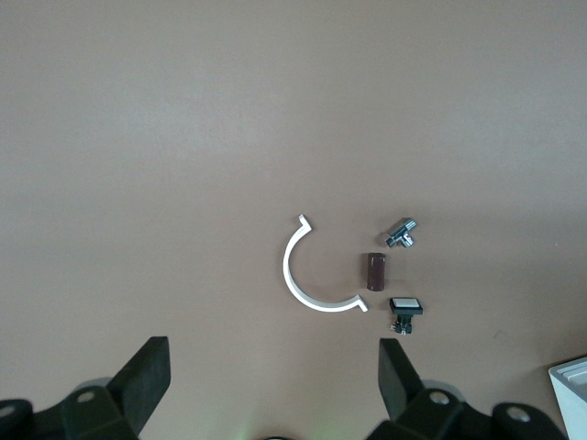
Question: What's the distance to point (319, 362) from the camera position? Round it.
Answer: 26 inches

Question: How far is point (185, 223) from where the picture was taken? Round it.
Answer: 25 inches

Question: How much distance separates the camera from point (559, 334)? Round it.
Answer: 25 inches

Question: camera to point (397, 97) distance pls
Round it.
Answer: 23 inches

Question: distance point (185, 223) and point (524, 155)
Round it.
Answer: 23 inches

